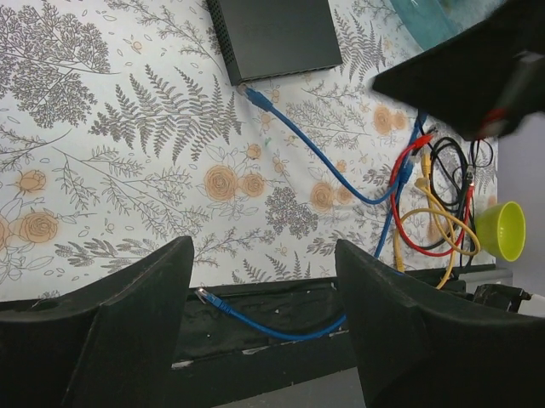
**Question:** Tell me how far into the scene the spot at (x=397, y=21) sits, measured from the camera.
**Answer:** 0.530 metres

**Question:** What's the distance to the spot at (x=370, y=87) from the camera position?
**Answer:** 0.246 metres

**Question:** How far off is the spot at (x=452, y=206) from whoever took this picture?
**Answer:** 0.611 metres

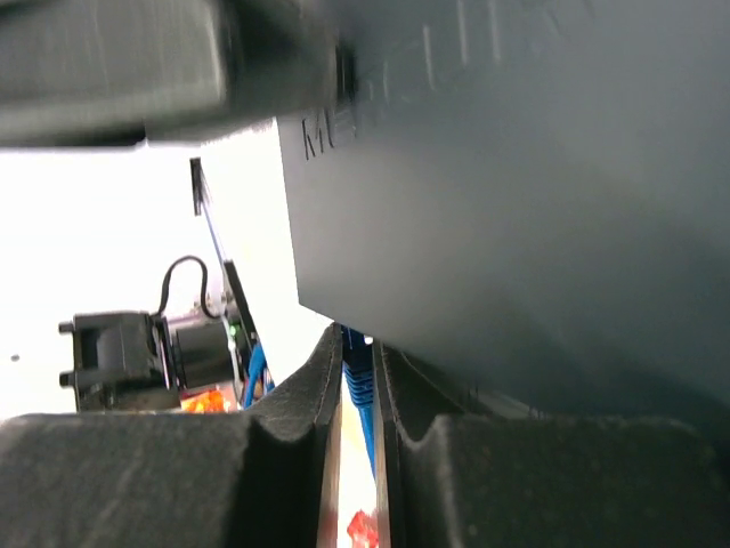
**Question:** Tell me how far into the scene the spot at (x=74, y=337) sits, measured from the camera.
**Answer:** 0.361 metres

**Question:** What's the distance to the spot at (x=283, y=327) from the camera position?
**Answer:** 0.289 metres

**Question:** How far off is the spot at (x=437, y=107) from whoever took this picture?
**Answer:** 0.065 metres

